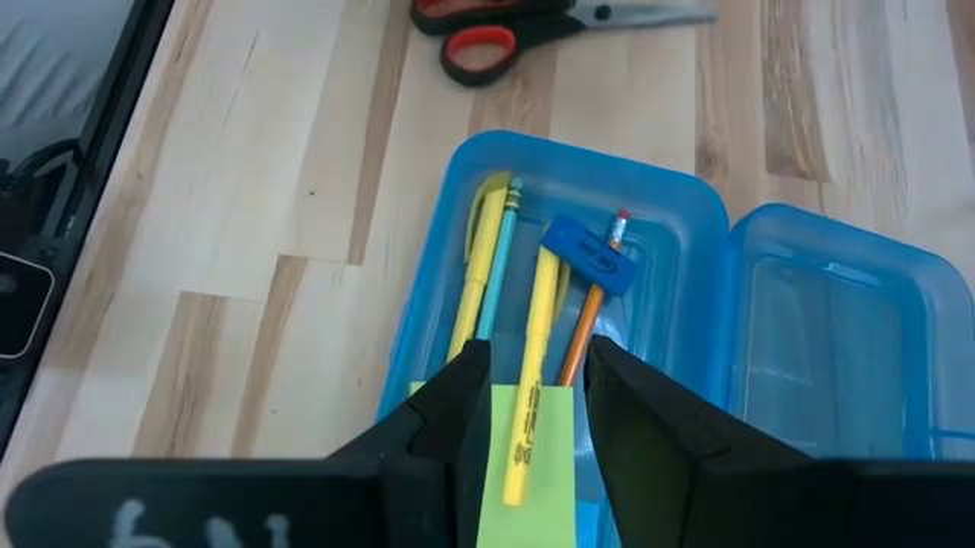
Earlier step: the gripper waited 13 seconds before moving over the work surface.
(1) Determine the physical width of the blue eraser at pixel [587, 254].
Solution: 2.4 cm
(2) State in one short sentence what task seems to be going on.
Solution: The gripper seems to be putting stationery into a case or taking it out.
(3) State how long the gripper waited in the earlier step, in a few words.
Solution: 13 seconds
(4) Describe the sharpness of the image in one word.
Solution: Soft
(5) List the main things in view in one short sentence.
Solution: There is an open blue plastic case holding yellow markers, pencils, a blue eraser and green paper, with scissors on the wooden surface nearby.
